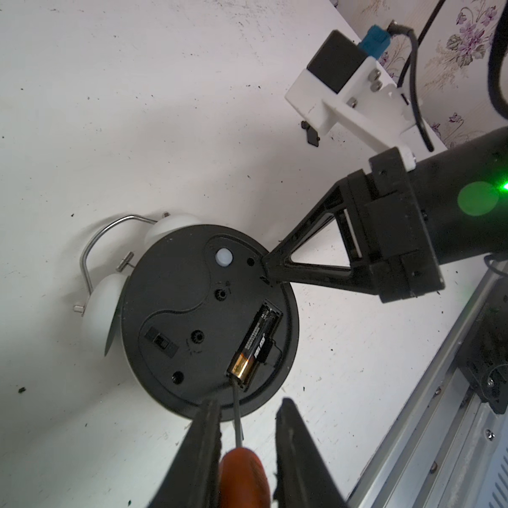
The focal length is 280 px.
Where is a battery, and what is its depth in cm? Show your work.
Location: (257, 344)
Edge pixels: (237, 381), (276, 308)
Size in the image = √((276 - 237)² + (381 - 308)²) = 83 px
Physical size ≈ 5.2 cm
Distance from the camera = focal length · physical size / size in the image = 280 · 5.2 / 83 = 17.5 cm
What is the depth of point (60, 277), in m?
0.20
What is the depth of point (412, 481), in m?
0.25
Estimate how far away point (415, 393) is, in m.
0.29
